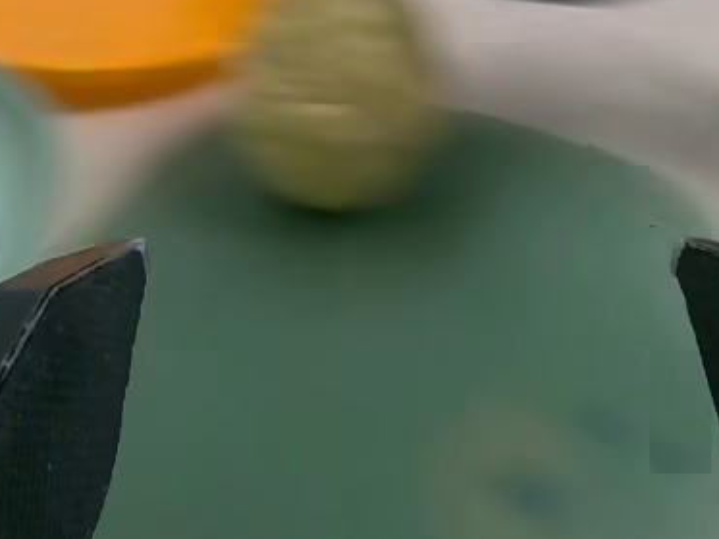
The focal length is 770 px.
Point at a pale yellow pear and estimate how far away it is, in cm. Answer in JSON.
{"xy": [338, 118], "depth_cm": 22.7}
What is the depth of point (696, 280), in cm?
9.5
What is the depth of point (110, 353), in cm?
8.6
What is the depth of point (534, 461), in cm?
19.4
